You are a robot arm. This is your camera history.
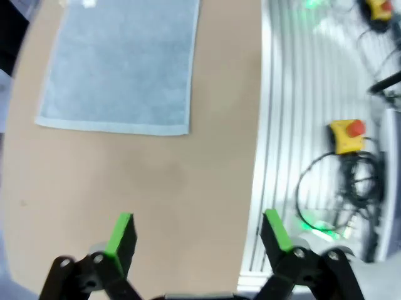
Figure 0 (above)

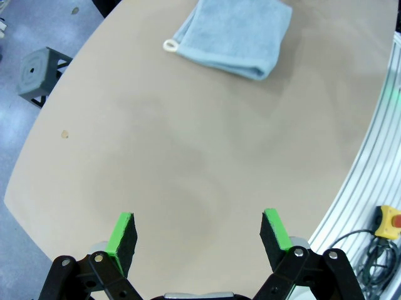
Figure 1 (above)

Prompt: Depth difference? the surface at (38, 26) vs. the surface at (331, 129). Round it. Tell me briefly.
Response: My estimate is 1.06 meters.

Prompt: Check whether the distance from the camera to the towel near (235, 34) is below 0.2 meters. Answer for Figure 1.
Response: no

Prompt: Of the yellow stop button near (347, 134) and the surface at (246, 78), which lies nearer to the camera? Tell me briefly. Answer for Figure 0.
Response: Looks like the surface at (246, 78).

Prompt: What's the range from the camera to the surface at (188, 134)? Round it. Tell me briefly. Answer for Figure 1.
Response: It's about 0.38 meters away.

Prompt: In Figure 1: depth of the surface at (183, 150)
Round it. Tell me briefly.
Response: Roughly 0.38 meters from the viewpoint.

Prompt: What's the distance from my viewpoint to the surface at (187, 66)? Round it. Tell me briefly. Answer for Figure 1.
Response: It's 0.39 meters away.

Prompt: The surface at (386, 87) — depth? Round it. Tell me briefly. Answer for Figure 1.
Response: About 0.49 meters from the camera.

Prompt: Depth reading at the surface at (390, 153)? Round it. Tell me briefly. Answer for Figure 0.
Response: Close to 0.48 meters.

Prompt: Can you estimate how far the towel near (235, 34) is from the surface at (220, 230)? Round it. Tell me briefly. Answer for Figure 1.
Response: Estimated: 0.35 meters.

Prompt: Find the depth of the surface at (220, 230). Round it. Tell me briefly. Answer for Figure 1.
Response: 0.36 meters or so.

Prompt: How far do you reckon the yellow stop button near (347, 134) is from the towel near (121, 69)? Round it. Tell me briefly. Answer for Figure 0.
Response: About 0.52 meters apart.

